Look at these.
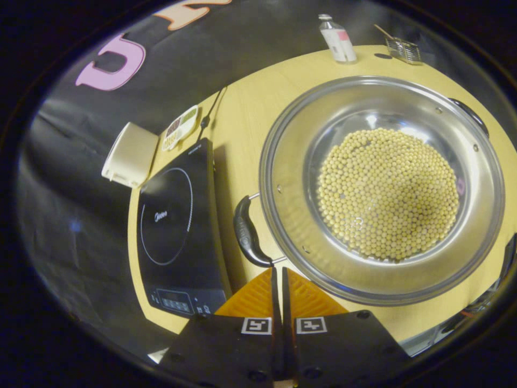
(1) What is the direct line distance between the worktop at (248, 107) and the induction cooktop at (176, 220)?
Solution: 32.1 centimetres
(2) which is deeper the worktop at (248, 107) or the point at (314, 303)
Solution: the worktop at (248, 107)
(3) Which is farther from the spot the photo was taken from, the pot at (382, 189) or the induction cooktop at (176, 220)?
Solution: the induction cooktop
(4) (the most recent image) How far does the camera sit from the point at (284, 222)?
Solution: 17.8 centimetres
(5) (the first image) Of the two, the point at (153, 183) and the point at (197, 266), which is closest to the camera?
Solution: the point at (197, 266)
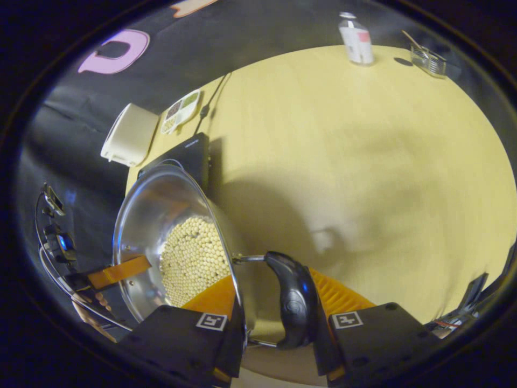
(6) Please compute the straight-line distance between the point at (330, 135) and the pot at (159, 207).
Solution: 29.4 centimetres
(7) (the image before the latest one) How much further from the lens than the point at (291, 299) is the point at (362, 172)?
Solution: 10.5 centimetres
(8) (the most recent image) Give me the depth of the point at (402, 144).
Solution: 18.8 centimetres
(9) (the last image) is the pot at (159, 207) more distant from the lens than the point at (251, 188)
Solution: no
